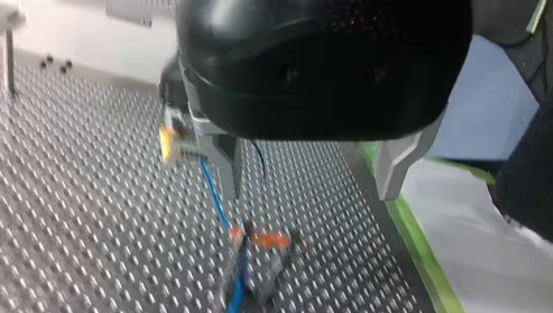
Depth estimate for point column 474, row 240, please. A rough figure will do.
Roughly 0.62 metres from the viewpoint.
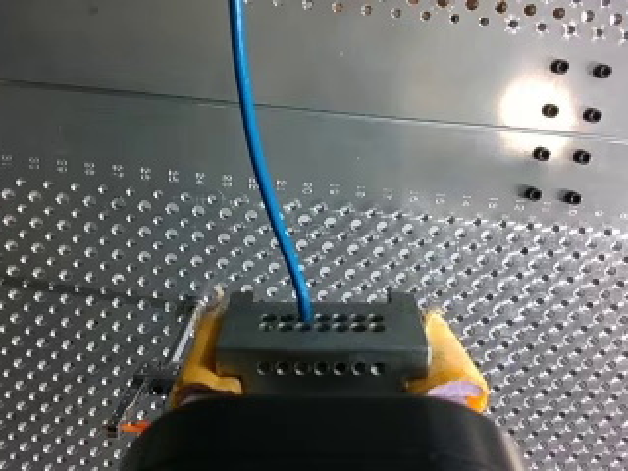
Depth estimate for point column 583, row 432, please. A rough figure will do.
Roughly 0.50 metres from the viewpoint.
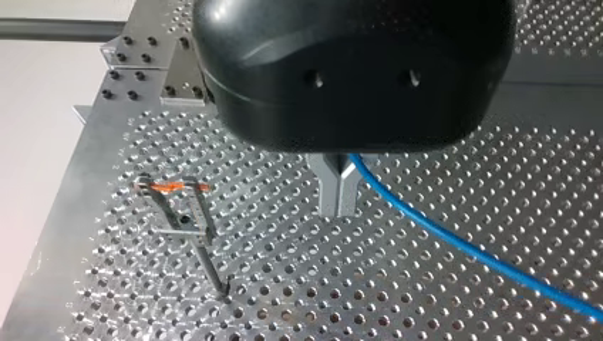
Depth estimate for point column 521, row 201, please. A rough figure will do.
Roughly 0.42 metres from the viewpoint.
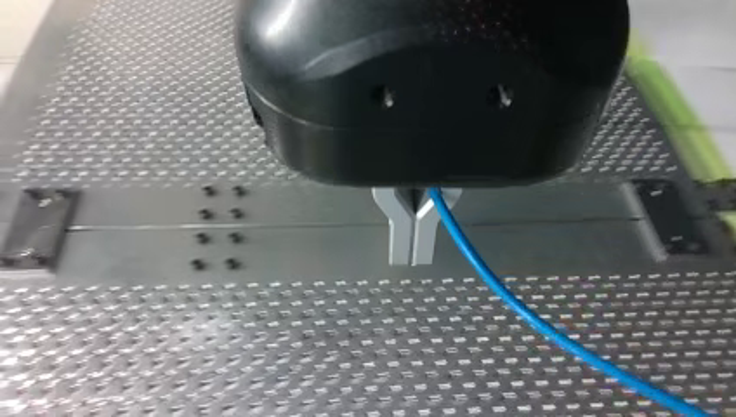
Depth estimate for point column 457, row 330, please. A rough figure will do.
Roughly 0.46 metres from the viewpoint.
